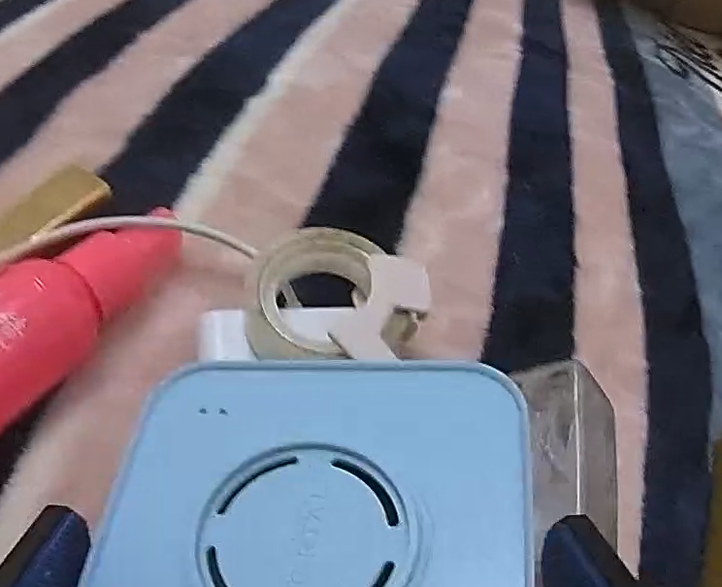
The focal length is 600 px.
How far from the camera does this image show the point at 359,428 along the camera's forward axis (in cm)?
10.6

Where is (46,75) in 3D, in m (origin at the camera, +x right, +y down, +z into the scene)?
(-0.127, -0.094, 0.211)

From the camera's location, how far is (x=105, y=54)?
0.23 meters

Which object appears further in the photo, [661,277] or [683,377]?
[661,277]

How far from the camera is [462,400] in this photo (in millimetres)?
109

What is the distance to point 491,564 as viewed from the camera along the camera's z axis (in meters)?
0.09

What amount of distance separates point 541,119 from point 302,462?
228mm

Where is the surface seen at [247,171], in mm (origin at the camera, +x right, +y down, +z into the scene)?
(-38, -42, 199)

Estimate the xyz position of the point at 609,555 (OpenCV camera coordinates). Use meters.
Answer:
(0.045, 0.044, 0.091)

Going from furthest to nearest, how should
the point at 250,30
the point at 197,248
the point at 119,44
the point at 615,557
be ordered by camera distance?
1. the point at 250,30
2. the point at 119,44
3. the point at 197,248
4. the point at 615,557

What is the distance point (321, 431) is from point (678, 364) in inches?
6.02

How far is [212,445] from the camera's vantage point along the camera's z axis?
107mm

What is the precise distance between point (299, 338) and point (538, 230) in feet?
0.39

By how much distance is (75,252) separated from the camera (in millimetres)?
143

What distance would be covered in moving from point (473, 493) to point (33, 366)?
10.0 cm

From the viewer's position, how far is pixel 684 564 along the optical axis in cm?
14.9

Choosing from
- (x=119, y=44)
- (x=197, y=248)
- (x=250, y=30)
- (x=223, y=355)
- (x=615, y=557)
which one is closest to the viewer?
(x=615, y=557)

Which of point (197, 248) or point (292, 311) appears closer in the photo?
point (292, 311)

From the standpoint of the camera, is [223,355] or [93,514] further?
[223,355]

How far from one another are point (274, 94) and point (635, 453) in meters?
0.19

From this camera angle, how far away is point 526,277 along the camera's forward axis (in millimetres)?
201

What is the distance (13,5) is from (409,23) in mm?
212

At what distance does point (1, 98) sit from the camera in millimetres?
197
